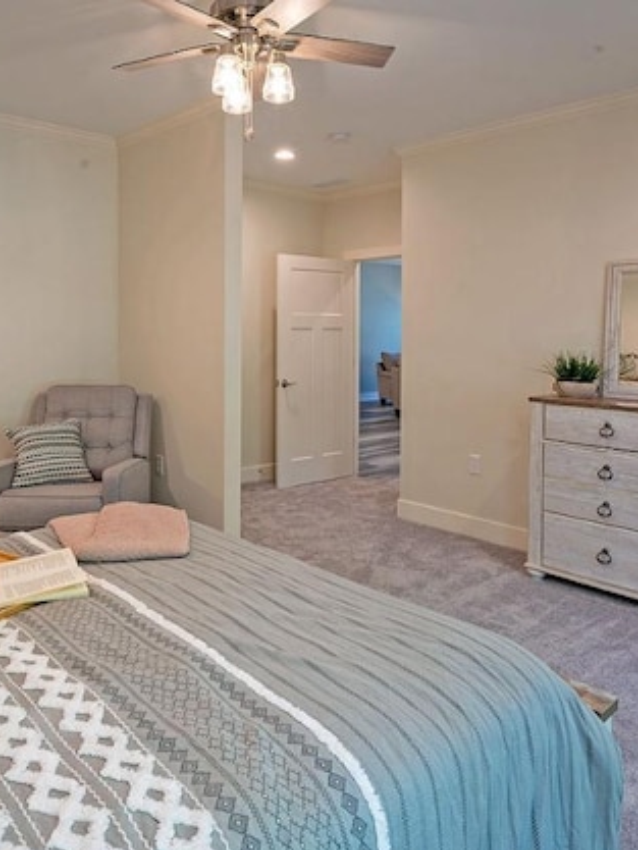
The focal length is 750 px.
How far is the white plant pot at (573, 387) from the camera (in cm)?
395.9
